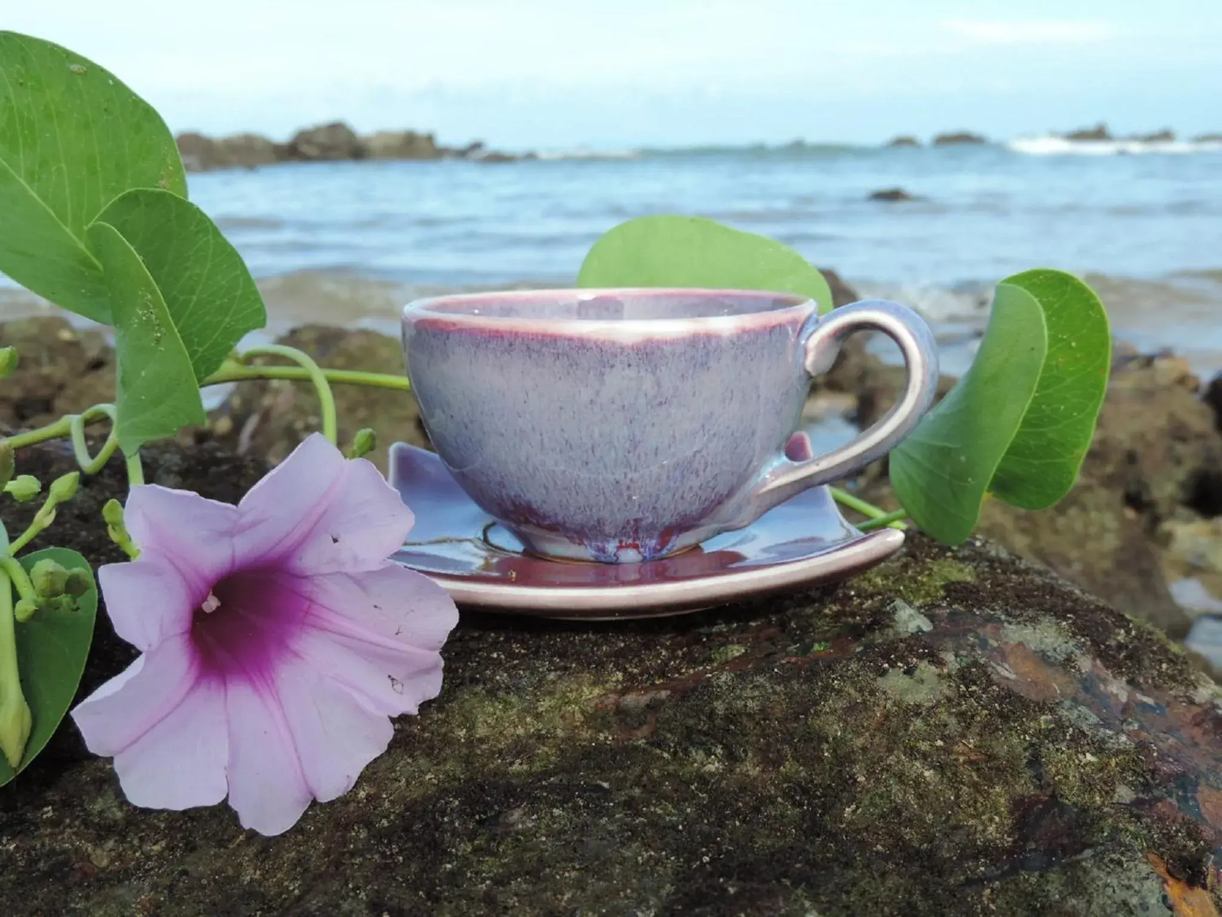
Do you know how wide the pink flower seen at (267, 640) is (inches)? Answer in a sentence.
The real width of the pink flower seen at (267, 640) is roughly 2.4 in.

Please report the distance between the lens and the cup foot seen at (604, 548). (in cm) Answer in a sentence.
In this image, the depth of the cup foot seen at (604, 548) is roughly 33.3 cm.

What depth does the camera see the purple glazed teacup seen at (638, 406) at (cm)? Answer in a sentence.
Measured from the camera, the purple glazed teacup seen at (638, 406) is 30.8 cm away.

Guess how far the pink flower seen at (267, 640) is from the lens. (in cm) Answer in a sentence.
From the viewpoint of this photo, the pink flower seen at (267, 640) is 27.2 cm away.

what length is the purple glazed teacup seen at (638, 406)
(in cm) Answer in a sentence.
The true length of the purple glazed teacup seen at (638, 406), not its pixel size, is 9.4 cm.

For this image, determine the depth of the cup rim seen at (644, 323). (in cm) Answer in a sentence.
Relative to the camera, the cup rim seen at (644, 323) sits at a depth of 30.2 cm.

